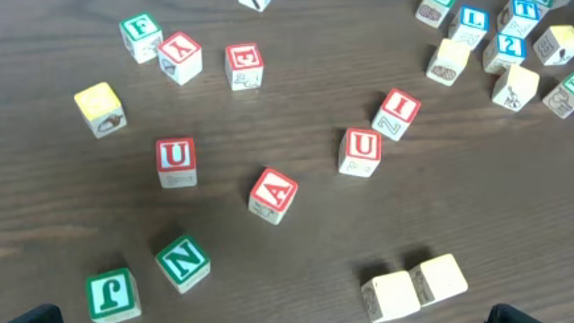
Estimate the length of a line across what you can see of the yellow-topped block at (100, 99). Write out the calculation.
Real span ≈ 3.0 cm
Edges: (81, 109), (114, 93)
Apparent span = √((114 − 81)² + (109 − 93)²) = 37 px
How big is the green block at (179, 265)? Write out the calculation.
Real span ≈ 3.1 cm
Edges: (166, 276), (202, 249)
Apparent span = √((202 − 166)² + (276 − 249)²) = 45 px
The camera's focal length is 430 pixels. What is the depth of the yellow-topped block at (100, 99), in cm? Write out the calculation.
Depth = focal length × real span / apparent span = 430 × 3.0 / 37 = 34.9 cm
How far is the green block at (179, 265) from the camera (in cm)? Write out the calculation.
Depth = focal length × real span / apparent span = 430 × 3.1 / 45 = 29.6 cm
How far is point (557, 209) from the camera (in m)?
0.401
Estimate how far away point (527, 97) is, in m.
0.427
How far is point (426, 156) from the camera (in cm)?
41.1
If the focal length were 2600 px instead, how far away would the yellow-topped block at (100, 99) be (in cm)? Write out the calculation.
Depth = focal length × real span / apparent span = 2600 × 3.0 / 37 = 210.8 cm
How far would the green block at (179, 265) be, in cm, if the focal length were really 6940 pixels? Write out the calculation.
Depth = focal length × real span / apparent span = 6940 × 3.1 / 45 = 478.1 cm
